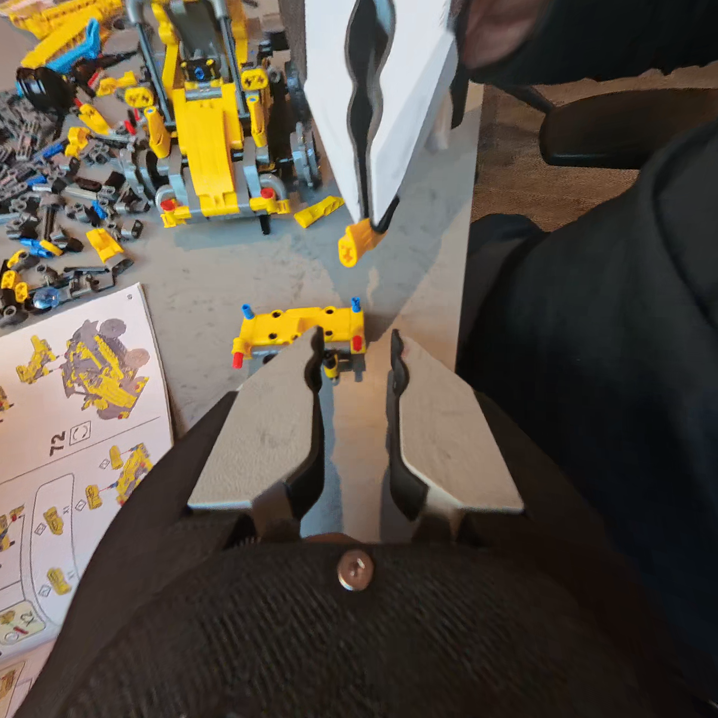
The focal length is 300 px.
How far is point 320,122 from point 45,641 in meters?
0.266

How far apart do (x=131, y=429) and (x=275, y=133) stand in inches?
8.74

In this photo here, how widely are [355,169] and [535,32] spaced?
17.3 cm

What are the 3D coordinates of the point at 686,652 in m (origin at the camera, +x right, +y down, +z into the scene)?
(0.158, 0.142, 0.146)

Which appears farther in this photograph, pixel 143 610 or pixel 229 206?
pixel 229 206

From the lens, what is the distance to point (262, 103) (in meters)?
0.198

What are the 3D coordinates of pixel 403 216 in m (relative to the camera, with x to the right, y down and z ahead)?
(0.033, -0.106, 0.223)

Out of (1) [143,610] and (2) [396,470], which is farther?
(2) [396,470]

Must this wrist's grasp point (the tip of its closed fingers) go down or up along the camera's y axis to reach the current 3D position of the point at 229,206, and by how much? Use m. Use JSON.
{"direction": "up", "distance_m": 0.085}

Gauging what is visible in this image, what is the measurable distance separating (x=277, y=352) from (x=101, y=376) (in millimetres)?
119

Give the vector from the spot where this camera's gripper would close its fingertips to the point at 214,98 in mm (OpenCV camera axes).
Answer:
(-93, -154, 43)

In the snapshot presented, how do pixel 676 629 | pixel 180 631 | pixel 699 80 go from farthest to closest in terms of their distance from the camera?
pixel 699 80, pixel 676 629, pixel 180 631

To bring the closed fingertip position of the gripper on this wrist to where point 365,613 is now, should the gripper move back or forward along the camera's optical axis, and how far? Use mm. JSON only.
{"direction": "back", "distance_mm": 107}

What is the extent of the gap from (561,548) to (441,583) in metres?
0.026

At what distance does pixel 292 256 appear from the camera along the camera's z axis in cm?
21.5

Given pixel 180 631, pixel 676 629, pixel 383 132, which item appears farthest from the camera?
pixel 676 629

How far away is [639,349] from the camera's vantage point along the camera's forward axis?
136 millimetres

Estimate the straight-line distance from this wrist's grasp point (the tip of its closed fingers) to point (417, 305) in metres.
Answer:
0.063

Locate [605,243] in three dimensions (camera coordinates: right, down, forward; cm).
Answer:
(13.5, -6.3, 16.5)

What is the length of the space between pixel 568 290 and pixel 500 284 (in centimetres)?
8.1

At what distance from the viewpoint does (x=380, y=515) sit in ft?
0.516

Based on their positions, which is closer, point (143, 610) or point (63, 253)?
point (143, 610)

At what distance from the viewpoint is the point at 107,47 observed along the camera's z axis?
0.980 ft

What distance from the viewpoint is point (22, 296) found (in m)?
0.206

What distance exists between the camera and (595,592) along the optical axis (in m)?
0.051

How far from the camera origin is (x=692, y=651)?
14.4cm

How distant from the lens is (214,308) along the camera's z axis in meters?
0.202
